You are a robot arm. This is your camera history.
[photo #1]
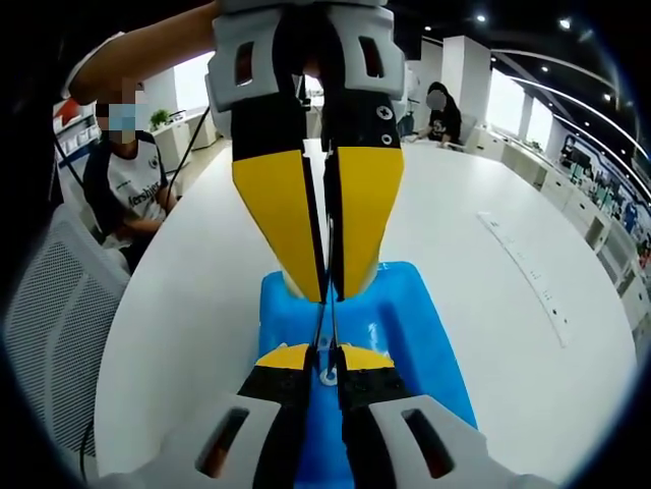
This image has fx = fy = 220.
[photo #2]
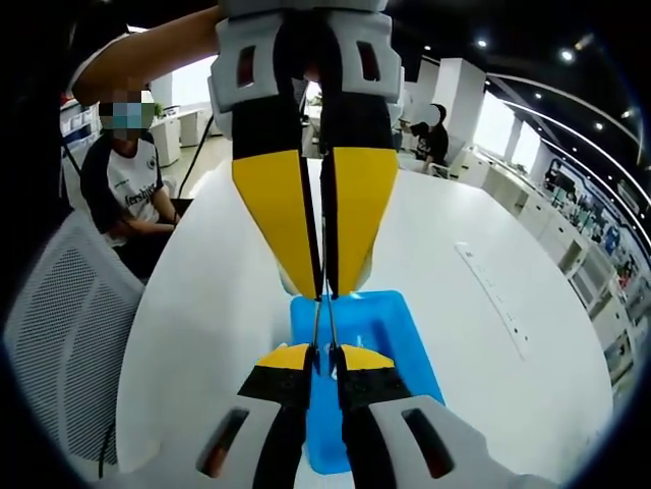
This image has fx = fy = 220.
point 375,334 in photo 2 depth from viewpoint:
23.8 cm.
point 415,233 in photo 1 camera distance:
28.2 cm.
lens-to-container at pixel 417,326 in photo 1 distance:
15.0 cm.
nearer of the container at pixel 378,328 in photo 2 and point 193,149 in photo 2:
The container at pixel 378,328 in photo 2.
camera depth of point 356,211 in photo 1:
6.2 cm.
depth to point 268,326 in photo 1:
13.1 cm.
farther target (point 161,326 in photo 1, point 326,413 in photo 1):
Point 161,326 in photo 1.
